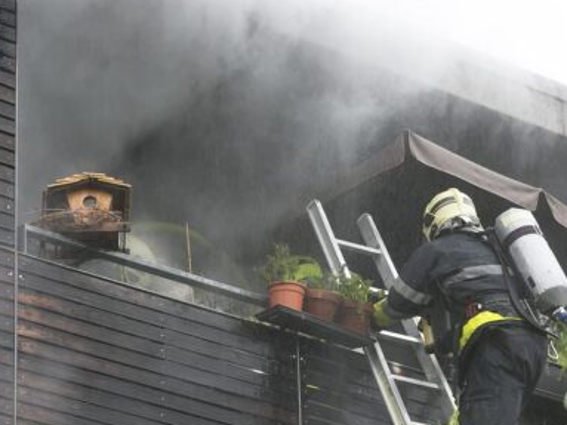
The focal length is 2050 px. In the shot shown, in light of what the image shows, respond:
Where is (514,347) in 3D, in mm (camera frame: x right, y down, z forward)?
(1271, 741, 11297)

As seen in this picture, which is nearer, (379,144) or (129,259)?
(129,259)

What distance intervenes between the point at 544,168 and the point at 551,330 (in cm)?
400

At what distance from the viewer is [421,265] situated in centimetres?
1161

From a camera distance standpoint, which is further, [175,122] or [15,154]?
[175,122]

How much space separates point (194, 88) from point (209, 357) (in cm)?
318

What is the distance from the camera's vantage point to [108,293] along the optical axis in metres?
11.3

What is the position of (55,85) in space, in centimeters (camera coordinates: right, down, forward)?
(-159, -89, 1434)

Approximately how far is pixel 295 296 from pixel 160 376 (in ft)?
3.65

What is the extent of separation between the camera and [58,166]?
14784 millimetres

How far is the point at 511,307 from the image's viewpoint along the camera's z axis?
1141cm

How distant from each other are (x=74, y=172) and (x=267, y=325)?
3.19 meters

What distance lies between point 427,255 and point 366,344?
787 millimetres

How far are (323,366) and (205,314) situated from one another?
83cm

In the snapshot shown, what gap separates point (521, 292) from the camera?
38.0 ft

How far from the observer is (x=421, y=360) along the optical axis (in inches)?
486

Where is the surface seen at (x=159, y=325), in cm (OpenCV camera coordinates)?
(-70, 63, 1148)

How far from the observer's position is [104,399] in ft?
36.1

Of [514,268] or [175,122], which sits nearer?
[514,268]

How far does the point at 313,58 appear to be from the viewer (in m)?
13.8

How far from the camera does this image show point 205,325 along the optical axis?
38.4 ft
